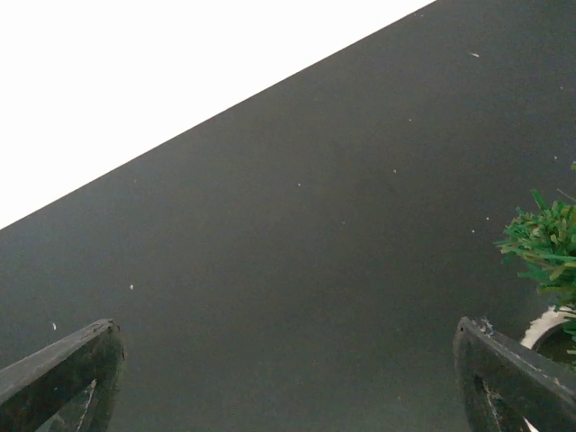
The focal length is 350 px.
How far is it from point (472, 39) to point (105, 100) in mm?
492

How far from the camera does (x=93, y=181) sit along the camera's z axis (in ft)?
1.55

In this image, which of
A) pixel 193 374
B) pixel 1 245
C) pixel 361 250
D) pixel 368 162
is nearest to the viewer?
pixel 193 374

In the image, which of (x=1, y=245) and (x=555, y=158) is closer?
(x=555, y=158)

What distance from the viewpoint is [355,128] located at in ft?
1.44

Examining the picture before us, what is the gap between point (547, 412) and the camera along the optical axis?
0.06m

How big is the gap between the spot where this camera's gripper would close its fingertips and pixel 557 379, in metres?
0.06

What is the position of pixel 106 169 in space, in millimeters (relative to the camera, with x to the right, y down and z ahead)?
(-247, -66, 475)

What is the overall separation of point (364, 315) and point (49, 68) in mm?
402

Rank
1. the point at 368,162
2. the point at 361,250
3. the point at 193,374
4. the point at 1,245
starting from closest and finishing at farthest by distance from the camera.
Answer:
the point at 193,374 < the point at 361,250 < the point at 368,162 < the point at 1,245

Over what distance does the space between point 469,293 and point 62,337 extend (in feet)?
1.29

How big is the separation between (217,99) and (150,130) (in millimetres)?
99

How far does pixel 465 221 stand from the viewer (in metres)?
0.34

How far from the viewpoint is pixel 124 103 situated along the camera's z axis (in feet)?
1.40

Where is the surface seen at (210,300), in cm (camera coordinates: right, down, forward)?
(-7.8, 8.0, 34.7)

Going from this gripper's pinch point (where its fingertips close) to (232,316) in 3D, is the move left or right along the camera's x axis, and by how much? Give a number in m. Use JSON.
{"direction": "left", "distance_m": 0.054}

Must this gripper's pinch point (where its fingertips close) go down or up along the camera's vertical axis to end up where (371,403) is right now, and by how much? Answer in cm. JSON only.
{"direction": "down", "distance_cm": 11.2}

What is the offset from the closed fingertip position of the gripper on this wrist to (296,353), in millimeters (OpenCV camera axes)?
(6, 84, 210)

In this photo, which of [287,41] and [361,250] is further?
[287,41]

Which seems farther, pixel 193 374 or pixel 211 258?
pixel 211 258

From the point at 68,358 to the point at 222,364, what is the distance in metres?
0.26

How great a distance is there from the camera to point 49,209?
18.06 inches

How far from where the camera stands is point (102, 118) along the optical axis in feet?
1.40

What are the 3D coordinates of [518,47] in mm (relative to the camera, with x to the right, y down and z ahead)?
(305, -227, 465)

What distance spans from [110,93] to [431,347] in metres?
0.43

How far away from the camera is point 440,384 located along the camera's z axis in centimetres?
27.2

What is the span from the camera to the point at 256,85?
0.50 m
